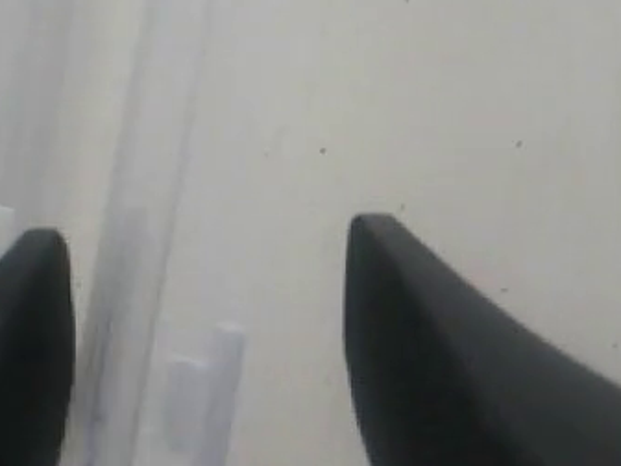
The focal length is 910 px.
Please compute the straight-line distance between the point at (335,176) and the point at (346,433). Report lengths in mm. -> Approx. 67 millimeters
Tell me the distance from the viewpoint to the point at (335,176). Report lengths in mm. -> Approx. 252 millimeters
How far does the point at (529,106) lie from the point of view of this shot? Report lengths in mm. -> Approx. 239 millimeters
